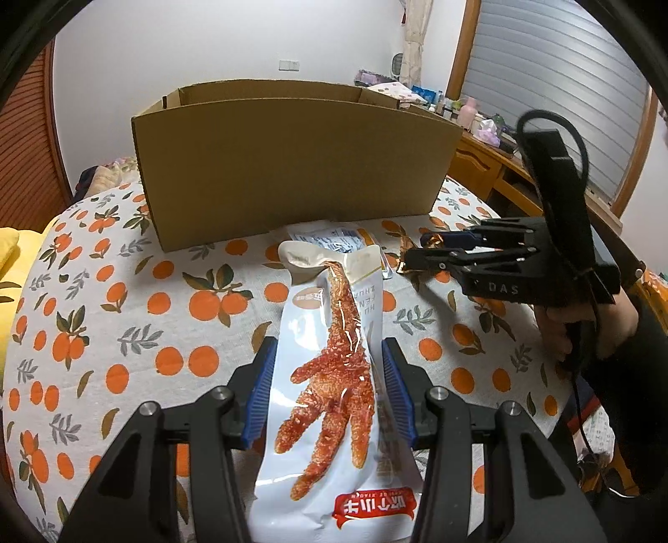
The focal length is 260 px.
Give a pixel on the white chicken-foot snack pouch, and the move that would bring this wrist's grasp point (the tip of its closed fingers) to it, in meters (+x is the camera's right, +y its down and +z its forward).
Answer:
[334, 401], offset (0.001, 0.018, -0.031)

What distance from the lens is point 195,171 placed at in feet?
0.500

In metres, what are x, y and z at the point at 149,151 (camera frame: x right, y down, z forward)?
(-0.122, -0.084, 0.124)

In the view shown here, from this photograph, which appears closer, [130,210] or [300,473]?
[300,473]

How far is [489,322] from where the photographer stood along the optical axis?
0.195 meters

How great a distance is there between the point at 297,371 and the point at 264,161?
14.6 cm

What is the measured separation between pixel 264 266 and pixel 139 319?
10.7cm

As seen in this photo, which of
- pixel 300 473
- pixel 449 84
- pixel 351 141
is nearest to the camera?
pixel 300 473

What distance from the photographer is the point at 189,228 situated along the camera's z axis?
0.610 feet

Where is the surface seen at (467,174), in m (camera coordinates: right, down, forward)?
(0.762, -0.581, 1.220)

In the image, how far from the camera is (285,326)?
0.422 feet

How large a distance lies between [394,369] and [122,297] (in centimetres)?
19.8

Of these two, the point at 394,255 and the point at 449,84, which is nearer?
the point at 394,255

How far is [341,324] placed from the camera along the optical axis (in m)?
0.127

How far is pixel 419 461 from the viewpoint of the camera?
0.112m

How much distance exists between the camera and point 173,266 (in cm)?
18.2

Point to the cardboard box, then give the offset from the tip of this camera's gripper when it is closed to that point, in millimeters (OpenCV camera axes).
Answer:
[292, 167], offset (-30, -120, 55)

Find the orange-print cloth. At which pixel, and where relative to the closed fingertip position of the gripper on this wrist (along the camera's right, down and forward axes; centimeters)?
(125, 334), offset (-14.3, 0.5, 0.2)

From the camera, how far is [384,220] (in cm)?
27.3

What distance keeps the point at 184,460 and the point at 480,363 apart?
0.207m
